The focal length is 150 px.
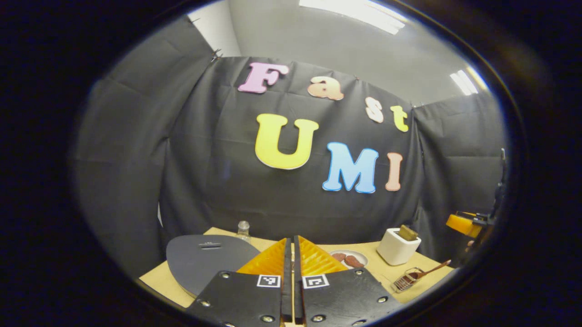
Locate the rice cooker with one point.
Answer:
(204,262)

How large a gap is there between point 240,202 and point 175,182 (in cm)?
42.1

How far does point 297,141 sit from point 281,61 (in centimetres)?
83.0

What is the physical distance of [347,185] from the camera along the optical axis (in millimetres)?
858

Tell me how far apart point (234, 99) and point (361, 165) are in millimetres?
961

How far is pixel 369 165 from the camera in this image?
88.7 centimetres

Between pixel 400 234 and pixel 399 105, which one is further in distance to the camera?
pixel 399 105

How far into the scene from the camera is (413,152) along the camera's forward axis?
3.101ft

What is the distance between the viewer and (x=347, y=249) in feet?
2.170

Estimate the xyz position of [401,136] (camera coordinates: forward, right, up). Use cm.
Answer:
(95.7, 95.2, 29.3)

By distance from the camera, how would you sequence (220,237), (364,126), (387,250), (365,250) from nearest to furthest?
1. (220,237)
2. (387,250)
3. (365,250)
4. (364,126)

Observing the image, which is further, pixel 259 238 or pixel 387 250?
pixel 259 238

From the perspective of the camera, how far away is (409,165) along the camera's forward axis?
36.82 inches

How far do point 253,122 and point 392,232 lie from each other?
1056mm

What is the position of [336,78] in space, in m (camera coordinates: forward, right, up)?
(0.936, 0.372, 0.810)

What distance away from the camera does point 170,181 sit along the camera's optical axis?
24.64 inches

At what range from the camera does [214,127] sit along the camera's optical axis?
0.746 m

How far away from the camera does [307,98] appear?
88.1 cm
